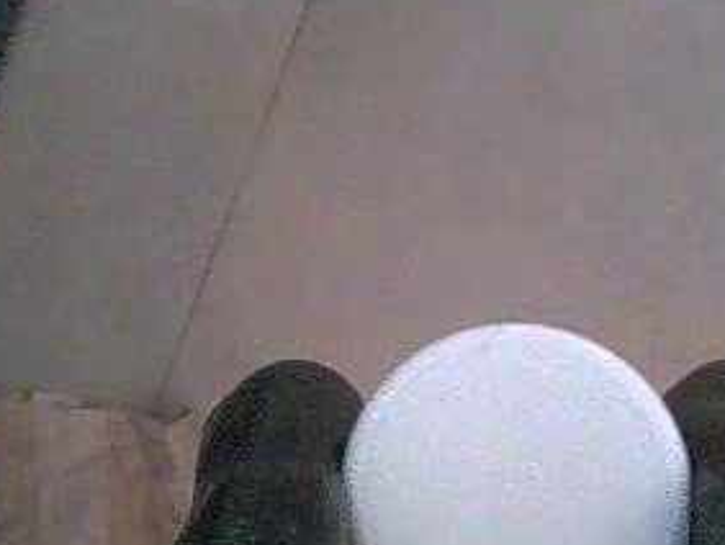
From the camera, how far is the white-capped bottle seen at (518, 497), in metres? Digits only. 0.080
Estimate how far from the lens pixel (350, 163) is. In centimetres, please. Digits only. 69.4
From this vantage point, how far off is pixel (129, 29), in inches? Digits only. 29.1
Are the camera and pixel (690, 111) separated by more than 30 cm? Yes
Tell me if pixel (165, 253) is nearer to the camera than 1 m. Yes
